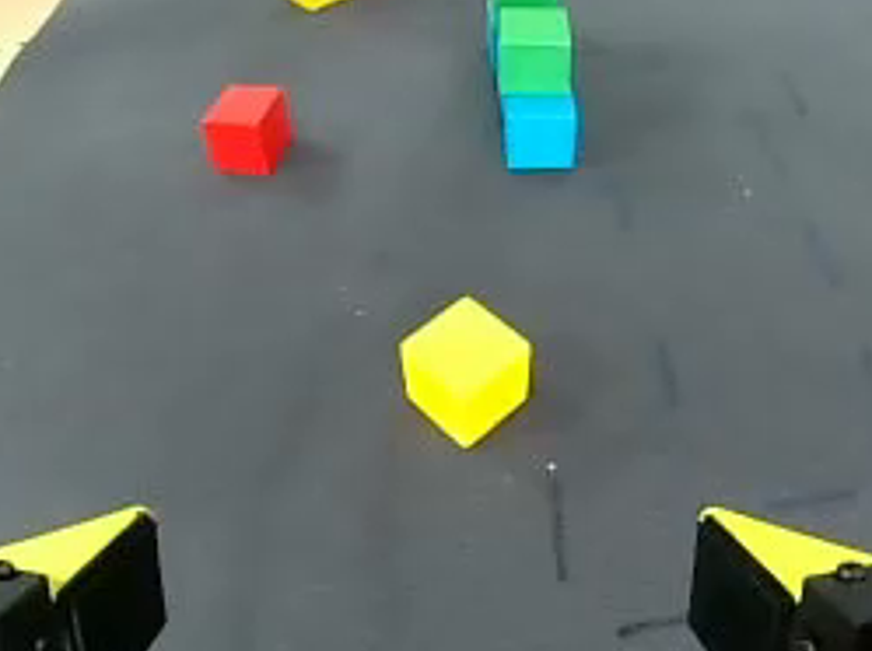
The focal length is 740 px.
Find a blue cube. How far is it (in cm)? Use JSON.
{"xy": [537, 120], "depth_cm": 31.5}
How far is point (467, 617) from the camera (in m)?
0.199
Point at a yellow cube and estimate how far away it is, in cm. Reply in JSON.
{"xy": [467, 365], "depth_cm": 22.4}
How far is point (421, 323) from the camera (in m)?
0.275
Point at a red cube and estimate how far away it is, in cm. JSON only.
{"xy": [246, 127], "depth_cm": 32.0}
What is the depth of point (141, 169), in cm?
35.2
